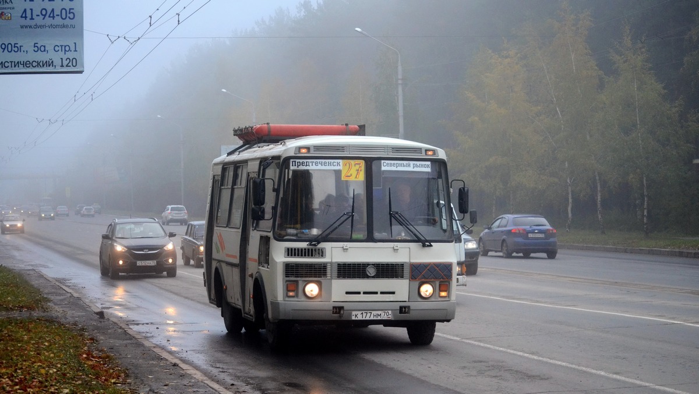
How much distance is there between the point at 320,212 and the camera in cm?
1027

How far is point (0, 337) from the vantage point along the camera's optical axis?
10398 mm

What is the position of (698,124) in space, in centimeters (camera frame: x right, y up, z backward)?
(1698, 354, -4231)

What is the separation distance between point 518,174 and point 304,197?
38407 millimetres

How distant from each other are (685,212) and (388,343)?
121 feet

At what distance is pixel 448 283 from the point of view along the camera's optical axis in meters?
10.4

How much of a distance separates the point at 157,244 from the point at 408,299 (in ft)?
50.3

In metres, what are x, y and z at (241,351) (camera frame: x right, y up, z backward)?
(-1.37, -1.95, -11.02)

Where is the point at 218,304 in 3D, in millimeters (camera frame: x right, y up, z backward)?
(-2015, -1644, -13344)

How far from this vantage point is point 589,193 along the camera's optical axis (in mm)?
53094

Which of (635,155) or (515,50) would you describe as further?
(515,50)

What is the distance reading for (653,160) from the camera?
126 ft

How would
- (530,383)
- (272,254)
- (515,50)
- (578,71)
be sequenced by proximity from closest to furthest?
(530,383), (272,254), (578,71), (515,50)

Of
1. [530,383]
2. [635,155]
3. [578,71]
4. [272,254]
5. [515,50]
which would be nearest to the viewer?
[530,383]

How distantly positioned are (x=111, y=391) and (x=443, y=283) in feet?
14.0

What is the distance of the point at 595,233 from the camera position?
47438 mm

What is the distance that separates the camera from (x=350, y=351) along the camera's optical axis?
427 inches

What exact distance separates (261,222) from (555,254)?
70.5ft

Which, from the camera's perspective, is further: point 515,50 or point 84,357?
point 515,50

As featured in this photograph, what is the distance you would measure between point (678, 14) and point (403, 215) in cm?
5319

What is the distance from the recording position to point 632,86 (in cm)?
4028

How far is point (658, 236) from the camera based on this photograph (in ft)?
134

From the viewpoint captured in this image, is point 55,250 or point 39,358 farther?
point 55,250
